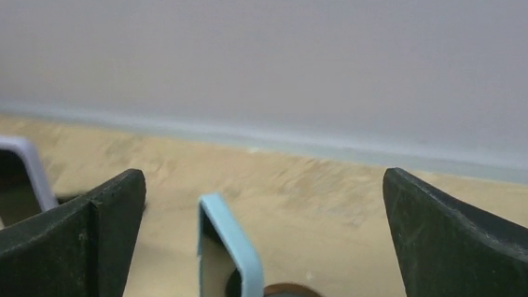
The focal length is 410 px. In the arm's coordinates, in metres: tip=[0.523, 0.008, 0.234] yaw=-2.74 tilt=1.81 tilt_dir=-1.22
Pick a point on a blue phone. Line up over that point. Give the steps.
Blue phone: at (231, 273)
Spot straight below the gripper: below the image
Offset right in the image ≈ -0.036 m
Offset up in the image ≈ 0.017 m
Image right, in the arm's axes = (cos(yaw), sin(yaw)) = (cos(-2.74), sin(-2.74)) = (-0.920, -0.391)
Image up, in the arm's axes = (-sin(yaw), cos(yaw)) = (0.391, -0.920)
Move = offset right · image right + offset up · image up = -0.036 · (-0.920, -0.391) + 0.017 · (0.391, -0.920) = (0.040, -0.002) m
New position = tip + move = (0.523, 0.008) + (0.040, -0.002) = (0.563, 0.006) m
Distance to move = √(0.040² + (-0.002)²) = 0.040 m
Lined up before moving (within 0.02 m)? 0.040 ≥ 0.02, so no
